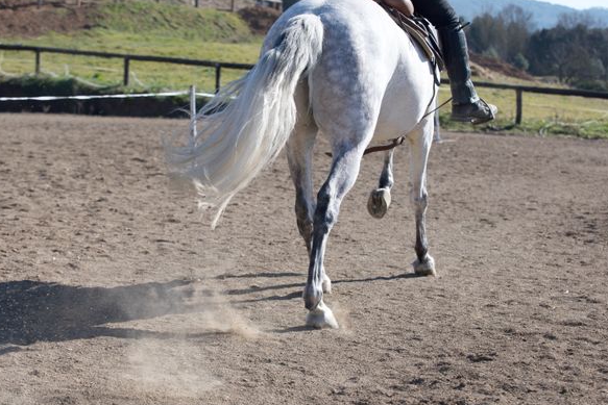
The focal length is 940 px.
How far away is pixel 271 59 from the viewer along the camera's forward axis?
6.17 metres

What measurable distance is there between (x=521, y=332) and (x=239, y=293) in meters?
2.27

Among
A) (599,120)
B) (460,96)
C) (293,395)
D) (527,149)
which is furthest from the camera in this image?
(599,120)

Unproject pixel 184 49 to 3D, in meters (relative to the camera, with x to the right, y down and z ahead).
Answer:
(-4.88, -6.24, 38.27)

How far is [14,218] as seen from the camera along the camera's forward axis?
32.1 ft

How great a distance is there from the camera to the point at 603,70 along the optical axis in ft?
141

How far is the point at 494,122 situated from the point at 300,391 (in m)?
17.5

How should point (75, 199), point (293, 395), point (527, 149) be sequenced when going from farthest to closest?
point (527, 149) > point (75, 199) > point (293, 395)

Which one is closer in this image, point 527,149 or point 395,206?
point 395,206

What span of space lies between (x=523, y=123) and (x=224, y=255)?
49.3 ft

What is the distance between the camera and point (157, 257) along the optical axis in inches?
338

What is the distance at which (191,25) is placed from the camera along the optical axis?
47.9 metres

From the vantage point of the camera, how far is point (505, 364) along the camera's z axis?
18.8 ft

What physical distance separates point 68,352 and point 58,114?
657 inches

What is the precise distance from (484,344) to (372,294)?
152 centimetres

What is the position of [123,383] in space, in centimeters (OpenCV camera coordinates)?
(-101, 101, 522)

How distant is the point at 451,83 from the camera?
27.1 ft

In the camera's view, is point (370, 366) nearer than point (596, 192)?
Yes

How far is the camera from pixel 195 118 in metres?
6.37

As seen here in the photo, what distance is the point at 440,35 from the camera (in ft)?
25.9

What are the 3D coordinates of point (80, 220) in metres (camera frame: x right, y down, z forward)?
(-2.36, 0.19, 9.89)

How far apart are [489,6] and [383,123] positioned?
64.9m

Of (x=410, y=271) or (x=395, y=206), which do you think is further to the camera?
(x=395, y=206)
